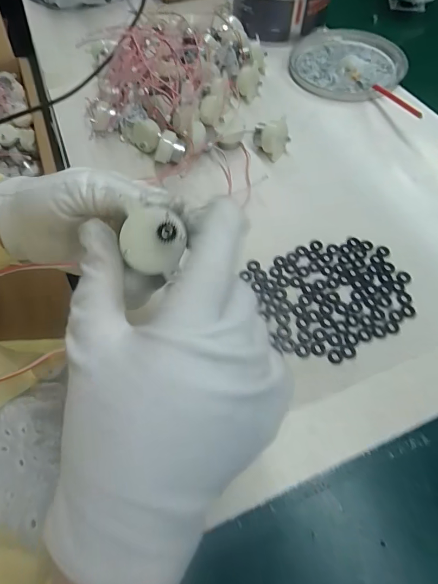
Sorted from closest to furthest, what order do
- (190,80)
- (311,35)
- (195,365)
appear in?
1. (195,365)
2. (190,80)
3. (311,35)

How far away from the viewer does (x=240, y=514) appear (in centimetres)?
25.2

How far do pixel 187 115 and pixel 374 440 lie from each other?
1.009 ft

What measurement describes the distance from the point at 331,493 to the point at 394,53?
46.9 centimetres

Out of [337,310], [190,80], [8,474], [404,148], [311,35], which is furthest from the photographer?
[311,35]

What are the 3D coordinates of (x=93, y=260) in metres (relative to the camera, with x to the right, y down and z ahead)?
(-0.060, -0.017, 0.173)

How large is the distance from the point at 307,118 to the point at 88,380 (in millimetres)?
370

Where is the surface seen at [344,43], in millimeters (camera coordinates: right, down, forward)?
(163, -326, 454)

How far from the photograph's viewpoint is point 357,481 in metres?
0.264

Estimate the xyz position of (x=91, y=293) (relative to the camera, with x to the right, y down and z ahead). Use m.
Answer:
(-0.059, -0.002, 0.171)

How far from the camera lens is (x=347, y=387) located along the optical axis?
0.283 m

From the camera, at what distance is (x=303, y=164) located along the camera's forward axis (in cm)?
38.3

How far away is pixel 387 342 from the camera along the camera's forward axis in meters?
0.297

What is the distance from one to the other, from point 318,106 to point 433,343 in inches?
10.63

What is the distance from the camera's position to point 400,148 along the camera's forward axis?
39.0 centimetres

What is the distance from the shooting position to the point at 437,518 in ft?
0.848

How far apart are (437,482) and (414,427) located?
28 mm

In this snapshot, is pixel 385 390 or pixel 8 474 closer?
pixel 8 474

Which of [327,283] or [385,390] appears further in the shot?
[327,283]

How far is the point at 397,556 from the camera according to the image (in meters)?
0.251

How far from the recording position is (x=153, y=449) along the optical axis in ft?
0.513

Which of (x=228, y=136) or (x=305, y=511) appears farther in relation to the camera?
(x=228, y=136)

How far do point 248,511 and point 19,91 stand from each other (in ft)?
2.226
